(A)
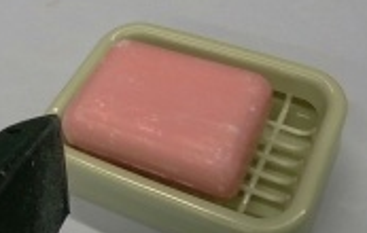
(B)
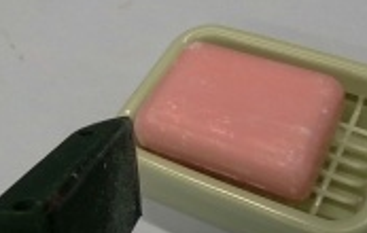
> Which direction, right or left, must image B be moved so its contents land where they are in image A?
Left
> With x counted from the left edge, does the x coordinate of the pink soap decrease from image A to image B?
No
